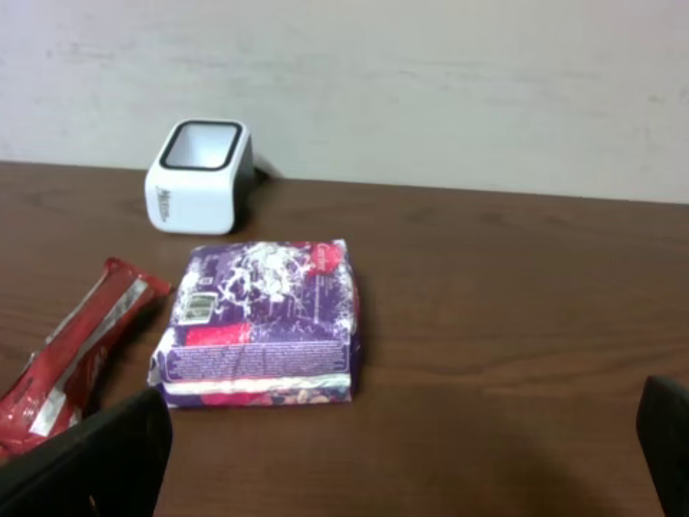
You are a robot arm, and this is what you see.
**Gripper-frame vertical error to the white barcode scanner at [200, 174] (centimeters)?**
down by 4.4 centimeters

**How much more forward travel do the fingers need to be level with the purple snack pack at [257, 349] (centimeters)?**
15.1 centimeters

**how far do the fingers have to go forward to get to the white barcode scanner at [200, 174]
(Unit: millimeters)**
374 millimeters

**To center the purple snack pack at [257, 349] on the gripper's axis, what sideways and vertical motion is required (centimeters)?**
left by 8.1 centimeters, down by 9.0 centimeters

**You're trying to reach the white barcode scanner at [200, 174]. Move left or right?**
left

